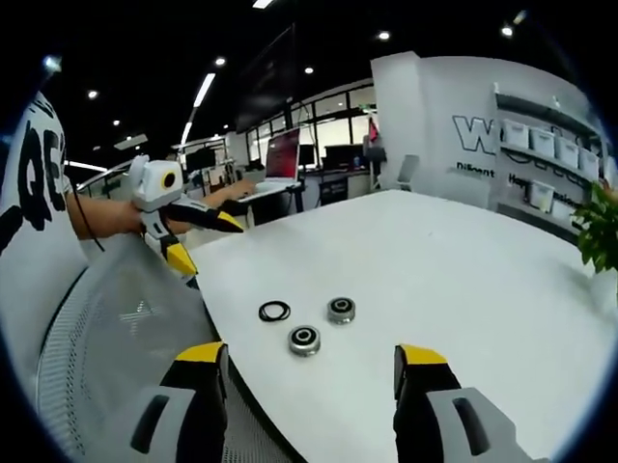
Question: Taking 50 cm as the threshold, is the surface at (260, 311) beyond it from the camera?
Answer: No.

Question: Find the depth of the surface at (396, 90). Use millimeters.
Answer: About 1887 mm.

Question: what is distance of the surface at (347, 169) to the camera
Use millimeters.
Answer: About 2450 mm.

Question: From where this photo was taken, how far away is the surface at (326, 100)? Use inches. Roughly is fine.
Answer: About 137 in.

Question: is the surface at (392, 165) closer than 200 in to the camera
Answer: Yes.

